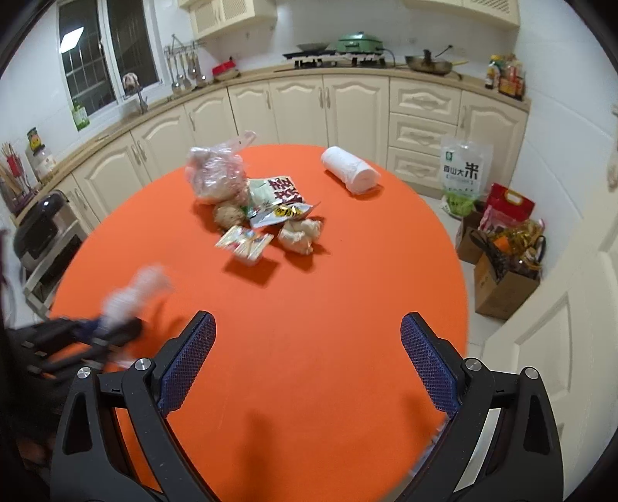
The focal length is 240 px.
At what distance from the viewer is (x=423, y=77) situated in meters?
0.911

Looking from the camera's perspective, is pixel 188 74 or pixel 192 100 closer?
pixel 192 100

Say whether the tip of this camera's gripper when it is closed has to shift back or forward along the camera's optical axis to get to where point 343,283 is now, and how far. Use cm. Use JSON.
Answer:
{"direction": "forward", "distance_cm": 6.1}

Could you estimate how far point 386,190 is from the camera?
27.8 cm

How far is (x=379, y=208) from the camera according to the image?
253mm

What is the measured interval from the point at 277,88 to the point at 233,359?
5.471 ft

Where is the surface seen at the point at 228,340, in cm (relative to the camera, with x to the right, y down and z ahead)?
(-5.9, 6.9, 16.3)

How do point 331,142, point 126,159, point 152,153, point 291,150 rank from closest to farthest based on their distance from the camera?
point 291,150
point 126,159
point 152,153
point 331,142

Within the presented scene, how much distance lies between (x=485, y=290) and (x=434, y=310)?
2.998ft

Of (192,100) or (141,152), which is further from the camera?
(192,100)

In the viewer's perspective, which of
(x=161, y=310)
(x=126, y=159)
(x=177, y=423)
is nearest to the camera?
(x=177, y=423)

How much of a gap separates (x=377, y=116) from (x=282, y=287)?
4.517 ft

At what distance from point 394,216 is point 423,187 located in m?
1.363

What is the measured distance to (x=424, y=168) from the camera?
129.0cm

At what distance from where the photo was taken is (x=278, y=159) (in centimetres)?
36.7

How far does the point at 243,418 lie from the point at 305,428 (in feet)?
0.133

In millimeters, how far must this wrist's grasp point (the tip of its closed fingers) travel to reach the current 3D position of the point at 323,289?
60

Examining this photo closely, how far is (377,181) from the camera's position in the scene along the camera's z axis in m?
0.281

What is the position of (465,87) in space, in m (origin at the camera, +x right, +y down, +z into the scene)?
(0.827, -0.848, 0.818)

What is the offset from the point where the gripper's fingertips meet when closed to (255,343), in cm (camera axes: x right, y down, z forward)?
(-3.8, 3.1, 3.1)

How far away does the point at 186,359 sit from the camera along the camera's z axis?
7.9 centimetres

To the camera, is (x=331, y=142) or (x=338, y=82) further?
(x=331, y=142)

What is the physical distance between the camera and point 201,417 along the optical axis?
12.1 centimetres

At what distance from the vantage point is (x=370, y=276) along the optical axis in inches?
7.57

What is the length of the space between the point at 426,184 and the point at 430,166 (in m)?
0.129

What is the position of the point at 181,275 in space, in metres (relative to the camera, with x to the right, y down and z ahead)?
(-0.124, 0.026, 0.212)

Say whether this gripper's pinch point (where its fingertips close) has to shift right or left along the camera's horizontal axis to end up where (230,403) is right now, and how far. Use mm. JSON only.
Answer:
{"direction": "left", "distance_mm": 52}
